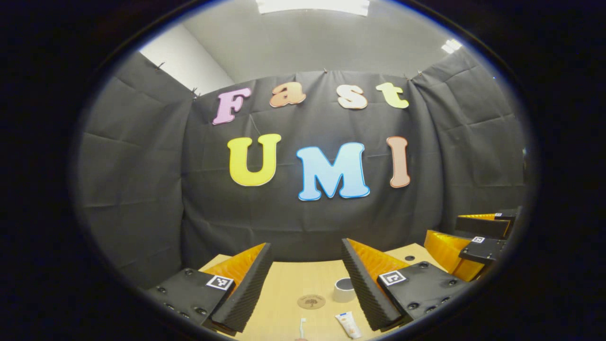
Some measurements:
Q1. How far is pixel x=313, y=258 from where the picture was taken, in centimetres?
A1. Approximately 60.9 cm.

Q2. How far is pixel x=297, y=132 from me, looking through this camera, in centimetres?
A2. That's 63.1 cm.

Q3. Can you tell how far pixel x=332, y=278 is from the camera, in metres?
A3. Pixel x=332, y=278 sits about 0.487 m away.

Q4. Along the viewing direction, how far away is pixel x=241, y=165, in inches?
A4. Depth: 24.6 in.

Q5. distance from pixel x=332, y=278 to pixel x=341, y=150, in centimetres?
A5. That's roughly 62.2 cm.

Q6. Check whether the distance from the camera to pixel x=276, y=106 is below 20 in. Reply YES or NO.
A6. NO

